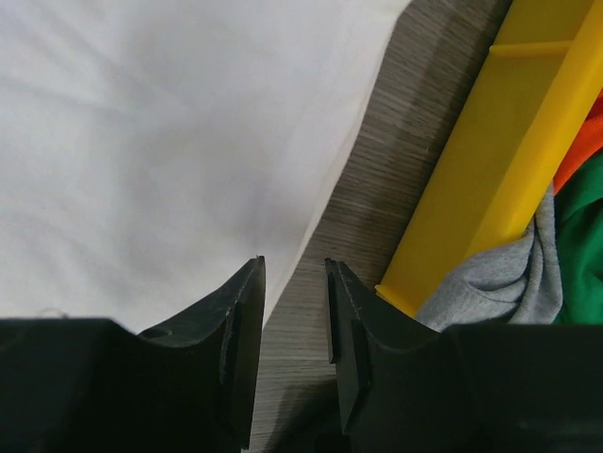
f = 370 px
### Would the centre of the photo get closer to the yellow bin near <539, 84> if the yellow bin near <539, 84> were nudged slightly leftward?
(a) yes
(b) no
a

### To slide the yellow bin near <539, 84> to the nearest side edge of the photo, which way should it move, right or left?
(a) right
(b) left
a

